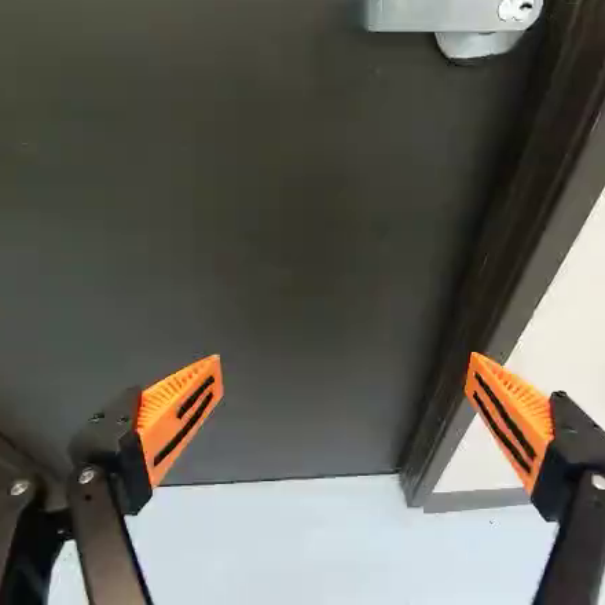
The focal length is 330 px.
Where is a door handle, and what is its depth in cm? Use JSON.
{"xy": [414, 7], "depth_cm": 22.3}
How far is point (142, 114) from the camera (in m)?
0.316
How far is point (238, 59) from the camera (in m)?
0.292
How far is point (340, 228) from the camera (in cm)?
40.4
